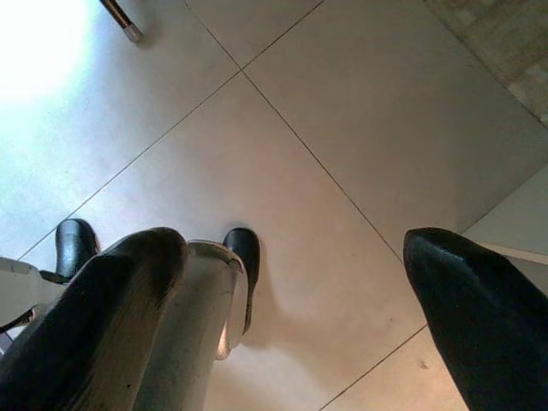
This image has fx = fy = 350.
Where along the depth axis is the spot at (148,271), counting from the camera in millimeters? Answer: 78
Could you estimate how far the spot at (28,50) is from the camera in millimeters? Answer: 635
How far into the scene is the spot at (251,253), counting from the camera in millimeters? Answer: 600
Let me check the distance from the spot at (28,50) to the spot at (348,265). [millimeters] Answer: 698
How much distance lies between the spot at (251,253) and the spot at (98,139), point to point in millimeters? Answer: 345
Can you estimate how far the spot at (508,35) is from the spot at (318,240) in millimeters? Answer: 478
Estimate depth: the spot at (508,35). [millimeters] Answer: 591
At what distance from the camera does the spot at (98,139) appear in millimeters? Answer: 626
